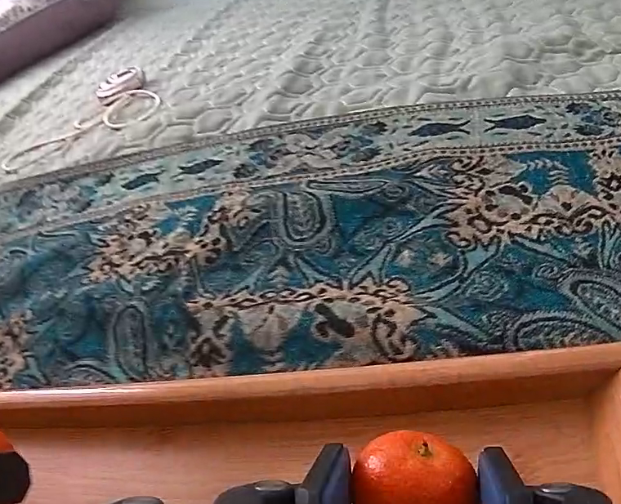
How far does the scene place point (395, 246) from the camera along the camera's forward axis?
1.018 ft

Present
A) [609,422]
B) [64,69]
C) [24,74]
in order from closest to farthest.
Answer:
[609,422] < [64,69] < [24,74]

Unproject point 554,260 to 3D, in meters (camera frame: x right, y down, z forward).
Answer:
(0.114, 0.003, 0.271)

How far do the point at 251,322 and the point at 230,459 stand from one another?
0.079m

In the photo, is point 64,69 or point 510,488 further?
point 64,69

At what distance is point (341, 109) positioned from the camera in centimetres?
47.1

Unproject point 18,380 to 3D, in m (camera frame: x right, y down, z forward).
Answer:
(-0.168, 0.067, 0.313)

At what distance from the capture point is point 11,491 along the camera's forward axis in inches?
7.27

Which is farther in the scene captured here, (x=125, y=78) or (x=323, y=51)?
(x=125, y=78)

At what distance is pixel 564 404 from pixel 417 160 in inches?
8.03

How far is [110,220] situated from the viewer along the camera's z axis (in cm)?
42.3

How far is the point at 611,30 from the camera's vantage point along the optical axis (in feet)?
1.638

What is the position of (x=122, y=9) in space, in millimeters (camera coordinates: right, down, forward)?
(-441, -549, 1264)

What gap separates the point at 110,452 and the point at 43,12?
3.586 ft

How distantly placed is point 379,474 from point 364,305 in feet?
0.505

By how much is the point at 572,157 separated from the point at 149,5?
110.5cm

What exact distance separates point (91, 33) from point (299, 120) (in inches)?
35.12

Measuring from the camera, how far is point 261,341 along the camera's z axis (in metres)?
0.275

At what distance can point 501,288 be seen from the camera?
0.872 ft

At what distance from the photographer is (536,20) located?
55.8cm

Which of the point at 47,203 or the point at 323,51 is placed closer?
the point at 47,203

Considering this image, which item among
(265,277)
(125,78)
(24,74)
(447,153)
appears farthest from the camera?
(24,74)

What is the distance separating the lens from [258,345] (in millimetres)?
275
